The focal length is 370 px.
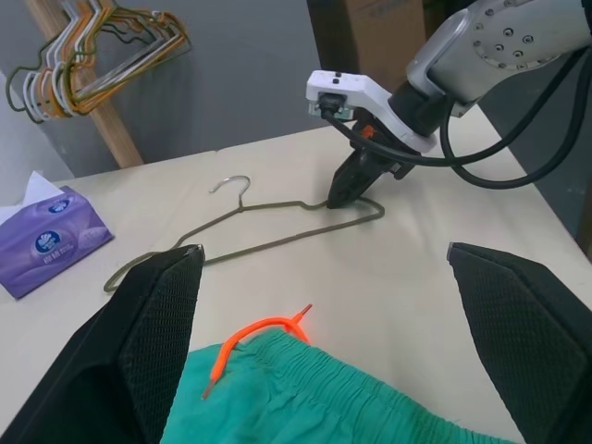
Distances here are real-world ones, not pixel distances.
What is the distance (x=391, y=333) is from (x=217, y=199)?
29.7cm

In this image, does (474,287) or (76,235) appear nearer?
(474,287)

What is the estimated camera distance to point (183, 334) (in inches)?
3.38

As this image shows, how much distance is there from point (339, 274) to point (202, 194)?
26.7cm

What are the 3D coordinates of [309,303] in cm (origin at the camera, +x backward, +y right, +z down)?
(-25.2, 1.0, 5.6)

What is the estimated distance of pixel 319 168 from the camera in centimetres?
42.4

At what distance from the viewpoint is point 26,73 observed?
20.16 inches

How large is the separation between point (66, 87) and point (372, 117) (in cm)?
42.1

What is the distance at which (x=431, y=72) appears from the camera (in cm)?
27.2

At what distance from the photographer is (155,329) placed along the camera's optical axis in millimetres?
71

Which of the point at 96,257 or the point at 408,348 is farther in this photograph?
the point at 96,257

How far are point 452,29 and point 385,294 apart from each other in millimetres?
193

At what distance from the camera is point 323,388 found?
191 mm

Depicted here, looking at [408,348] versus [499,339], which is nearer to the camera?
[499,339]

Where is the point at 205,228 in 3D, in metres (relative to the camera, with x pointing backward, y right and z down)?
(-0.395, -0.097, 0.006)

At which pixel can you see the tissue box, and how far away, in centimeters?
[51, 240], 40.5 centimeters

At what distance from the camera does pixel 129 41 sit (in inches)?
24.43

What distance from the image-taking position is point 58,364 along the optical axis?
0.059m
